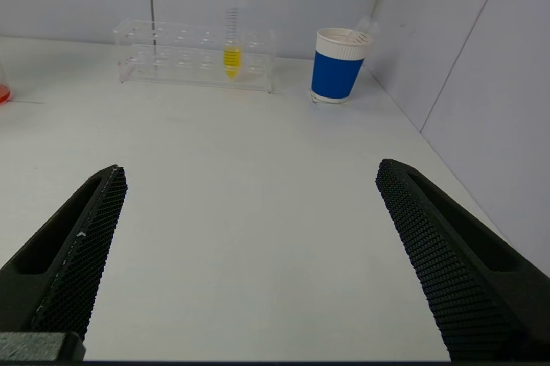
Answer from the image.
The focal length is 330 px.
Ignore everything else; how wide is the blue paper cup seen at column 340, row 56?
6.2 centimetres
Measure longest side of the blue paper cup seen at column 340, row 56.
11.0 centimetres
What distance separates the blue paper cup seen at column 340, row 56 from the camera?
45.0 centimetres
